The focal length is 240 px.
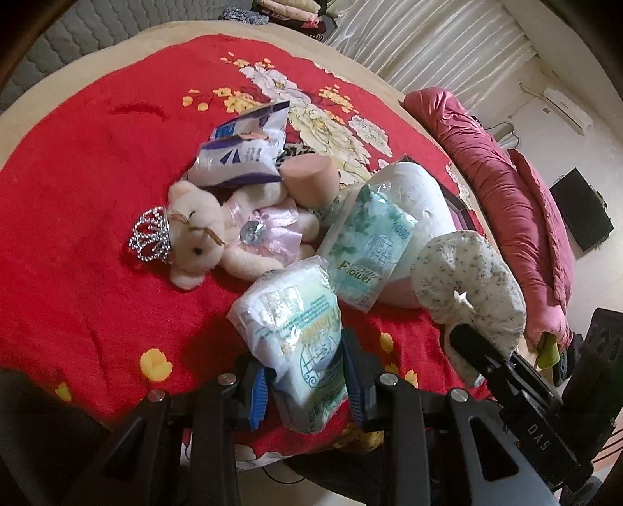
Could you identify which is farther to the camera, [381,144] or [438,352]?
[381,144]

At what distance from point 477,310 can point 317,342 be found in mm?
107

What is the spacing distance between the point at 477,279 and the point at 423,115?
1170 millimetres

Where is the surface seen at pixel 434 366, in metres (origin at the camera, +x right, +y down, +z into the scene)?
(0.126, 0.094, 0.202)

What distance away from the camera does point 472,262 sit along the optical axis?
0.391ft

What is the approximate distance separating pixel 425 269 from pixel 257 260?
0.10 metres

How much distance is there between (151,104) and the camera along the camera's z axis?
6.43 inches

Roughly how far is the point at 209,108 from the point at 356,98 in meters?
0.44

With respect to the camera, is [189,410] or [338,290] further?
[338,290]

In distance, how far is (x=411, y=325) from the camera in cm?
20.8

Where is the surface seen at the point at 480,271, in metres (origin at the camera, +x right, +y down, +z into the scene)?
(0.102, 0.000, 0.116)

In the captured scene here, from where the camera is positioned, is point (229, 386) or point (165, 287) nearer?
point (229, 386)

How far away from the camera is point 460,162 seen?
0.85 m

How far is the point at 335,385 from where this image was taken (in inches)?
4.04

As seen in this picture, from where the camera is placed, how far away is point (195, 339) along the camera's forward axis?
0.386ft

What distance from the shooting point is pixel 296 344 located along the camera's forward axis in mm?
92

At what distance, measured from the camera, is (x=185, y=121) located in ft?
0.59

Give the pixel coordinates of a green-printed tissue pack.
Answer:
(300, 334)
